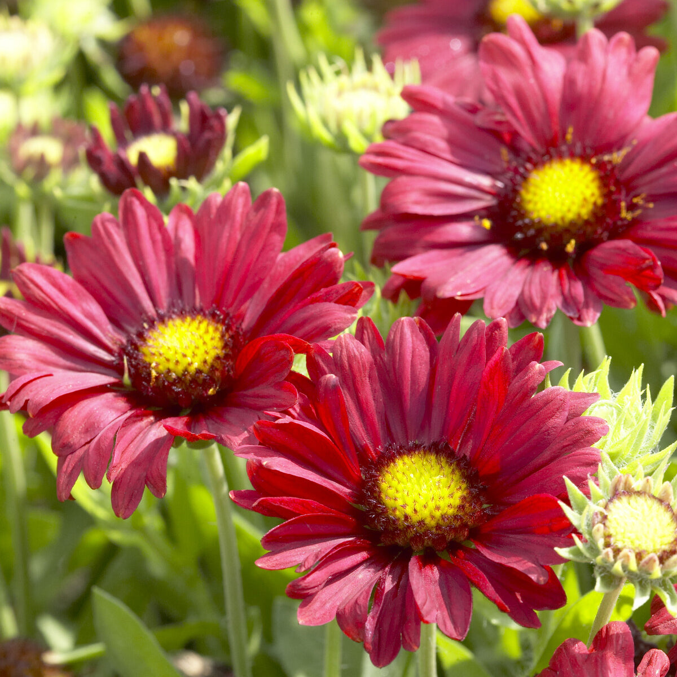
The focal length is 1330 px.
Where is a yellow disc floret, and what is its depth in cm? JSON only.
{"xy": [422, 496], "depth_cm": 27.2}
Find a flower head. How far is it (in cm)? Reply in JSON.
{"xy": [420, 480], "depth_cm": 27.6}
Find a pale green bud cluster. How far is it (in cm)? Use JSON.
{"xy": [351, 101], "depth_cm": 37.9}
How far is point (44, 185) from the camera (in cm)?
44.5
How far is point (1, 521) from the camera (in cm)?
42.0
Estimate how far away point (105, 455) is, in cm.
27.0
